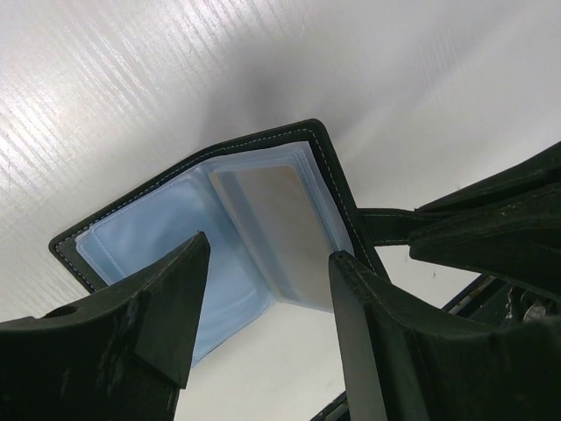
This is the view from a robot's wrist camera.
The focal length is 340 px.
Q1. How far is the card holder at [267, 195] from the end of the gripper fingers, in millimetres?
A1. 27 mm.

